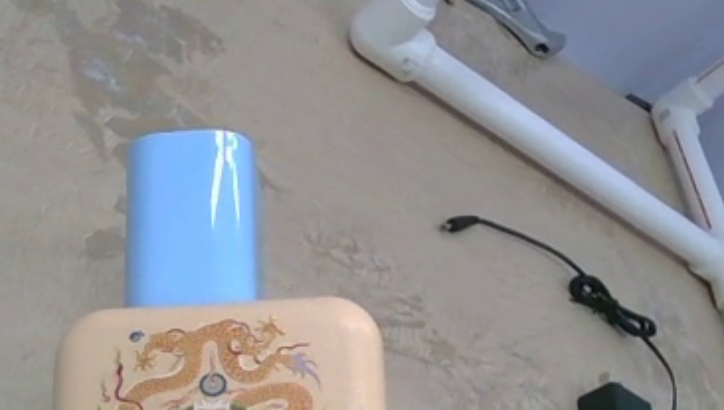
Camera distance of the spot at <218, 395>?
Its depth is about 13 centimetres.
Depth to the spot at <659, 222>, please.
Maybe 65 centimetres.
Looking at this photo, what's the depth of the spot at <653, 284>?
Roughly 64 centimetres.
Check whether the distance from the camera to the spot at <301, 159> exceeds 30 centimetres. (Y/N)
Y
